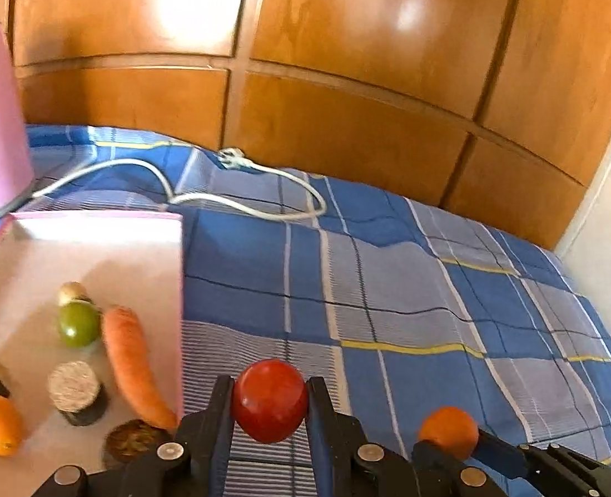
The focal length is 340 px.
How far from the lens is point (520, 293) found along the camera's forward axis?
427 mm

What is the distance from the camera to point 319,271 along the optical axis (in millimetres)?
342

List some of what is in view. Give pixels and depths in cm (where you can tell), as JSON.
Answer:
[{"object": "red tomato", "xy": [269, 400], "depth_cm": 10.0}, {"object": "green fruit", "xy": [78, 326], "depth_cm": 18.3}, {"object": "carrot", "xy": [130, 364], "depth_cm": 16.8}, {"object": "pink tray", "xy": [174, 264]}]

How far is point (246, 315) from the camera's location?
0.890 feet

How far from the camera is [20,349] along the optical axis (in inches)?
6.81

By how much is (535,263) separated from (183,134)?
638mm

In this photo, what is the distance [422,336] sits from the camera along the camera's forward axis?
30.4 cm

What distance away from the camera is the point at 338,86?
464 mm

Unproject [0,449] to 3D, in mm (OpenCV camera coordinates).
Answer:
(-163, 103, 103)

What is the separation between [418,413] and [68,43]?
2.063 ft

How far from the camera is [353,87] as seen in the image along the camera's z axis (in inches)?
18.36

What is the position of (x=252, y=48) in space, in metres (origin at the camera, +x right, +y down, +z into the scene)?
(-0.065, -0.283, 0.417)

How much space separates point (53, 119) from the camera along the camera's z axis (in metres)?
0.411

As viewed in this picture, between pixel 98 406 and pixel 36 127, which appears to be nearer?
pixel 98 406

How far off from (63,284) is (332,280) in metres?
0.245

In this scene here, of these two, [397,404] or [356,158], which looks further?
[356,158]

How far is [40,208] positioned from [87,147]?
182 millimetres

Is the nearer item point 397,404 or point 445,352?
point 397,404
